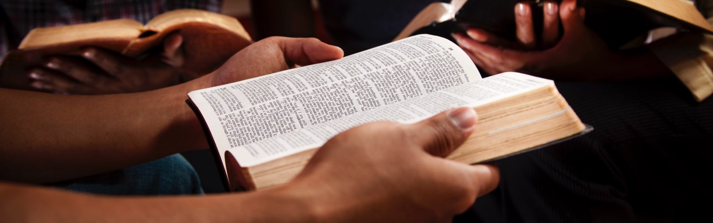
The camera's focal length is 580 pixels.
Operator: Which is closer: the book held in hand seen at (373,94), the spot at (329,171)?
Options: the spot at (329,171) | the book held in hand seen at (373,94)
Robot: the spot at (329,171)
Operator: how far away is the white page seen at (391,112) from the camera in this shot
Options: 13.0 in | 8.4 in
Robot: 13.0 in
Operator: In this picture, how far from the camera is the spot at (561,41)?
Options: 20.1 in | 63.0 in | 29.5 in | 43.1 in
Robot: 20.1 in
Operator: How far does the spot at (329,171) sit from the book held in hand seen at (373,94)?
Options: 9.1 in | 4.1 in | 0.9 in | 1.9 in
Robot: 4.1 in
Operator: If you measured from the camera, would the spot at (709,8) or the spot at (526,132) be closer?
Options: the spot at (526,132) | the spot at (709,8)
Robot: the spot at (526,132)
Operator: Distance of the white page seen at (391,112) relative to the spot at (526,132)?
Options: 6.3 in | 3.0 in
Robot: 3.0 in
